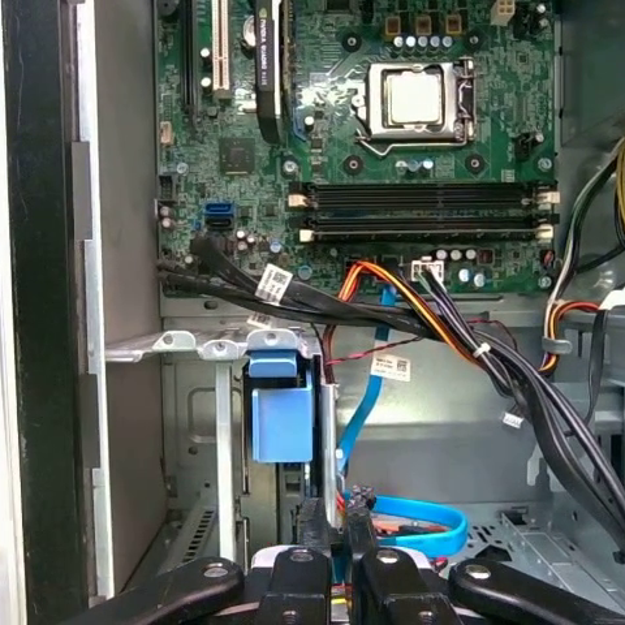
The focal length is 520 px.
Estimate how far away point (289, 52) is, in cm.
25.9
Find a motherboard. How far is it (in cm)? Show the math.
Pixel: (336, 133)
Opposite edges: (159, 147), (554, 147)
Apparent span = 554 − 159 = 395 px
Real span ≈ 24.3 cm
Distance = focal length × real span ÷ apparent span = 520 × 24.3 ÷ 395 = 32.0 cm
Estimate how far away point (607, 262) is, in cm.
32.9
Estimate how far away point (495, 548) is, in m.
0.303
